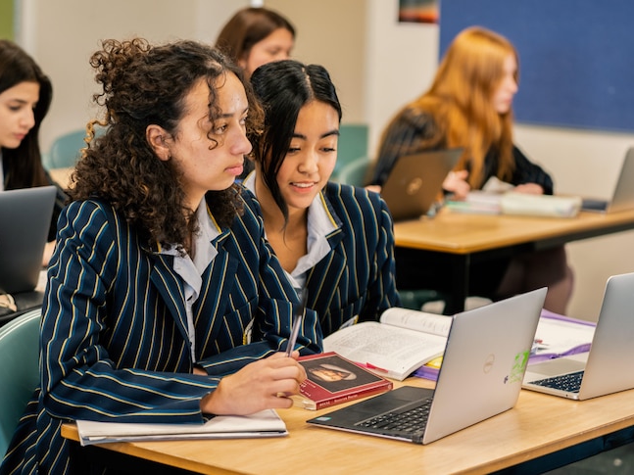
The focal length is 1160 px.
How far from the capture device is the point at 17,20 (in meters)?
5.49

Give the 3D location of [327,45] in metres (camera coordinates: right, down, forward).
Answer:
(0.06, -1.14, 6.87)

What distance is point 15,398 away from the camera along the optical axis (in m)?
2.07

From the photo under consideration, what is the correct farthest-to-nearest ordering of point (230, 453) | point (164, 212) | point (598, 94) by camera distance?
point (598, 94) → point (164, 212) → point (230, 453)

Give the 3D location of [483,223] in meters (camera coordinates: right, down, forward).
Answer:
(0.58, -0.05, 3.99)

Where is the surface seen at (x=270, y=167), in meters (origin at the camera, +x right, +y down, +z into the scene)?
(-0.10, -0.15, 2.43)

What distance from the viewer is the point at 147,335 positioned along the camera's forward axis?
2.00 metres

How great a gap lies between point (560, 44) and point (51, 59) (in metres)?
2.43

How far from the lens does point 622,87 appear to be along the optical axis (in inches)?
192

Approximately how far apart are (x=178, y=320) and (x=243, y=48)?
262 cm

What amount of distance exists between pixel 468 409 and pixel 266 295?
57 cm

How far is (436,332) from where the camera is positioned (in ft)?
7.80

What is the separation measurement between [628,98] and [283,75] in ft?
9.30

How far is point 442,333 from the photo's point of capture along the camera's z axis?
7.78 ft

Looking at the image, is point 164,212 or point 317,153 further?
point 317,153

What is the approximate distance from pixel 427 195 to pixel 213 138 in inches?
82.2

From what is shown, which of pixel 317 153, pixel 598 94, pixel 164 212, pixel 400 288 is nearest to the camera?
pixel 164 212

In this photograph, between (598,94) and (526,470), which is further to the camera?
(598,94)

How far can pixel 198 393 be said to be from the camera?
1.81 m

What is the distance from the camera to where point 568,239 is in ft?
13.1

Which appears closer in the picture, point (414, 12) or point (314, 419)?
point (314, 419)

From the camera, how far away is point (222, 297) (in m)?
2.14

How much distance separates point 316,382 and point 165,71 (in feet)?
1.95
